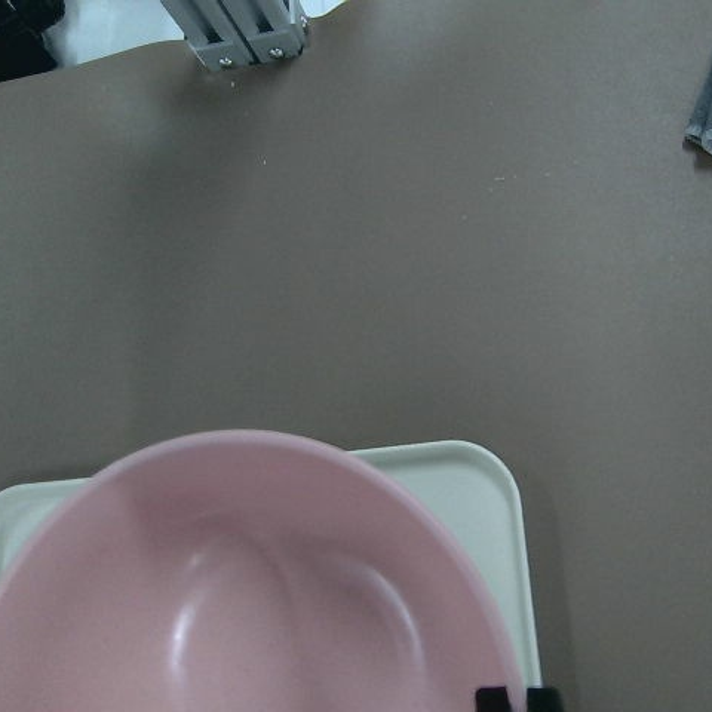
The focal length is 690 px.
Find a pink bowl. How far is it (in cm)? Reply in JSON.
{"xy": [241, 570], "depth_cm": 23.4}
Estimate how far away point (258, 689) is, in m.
0.229
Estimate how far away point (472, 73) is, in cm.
41.8
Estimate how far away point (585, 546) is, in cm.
33.9
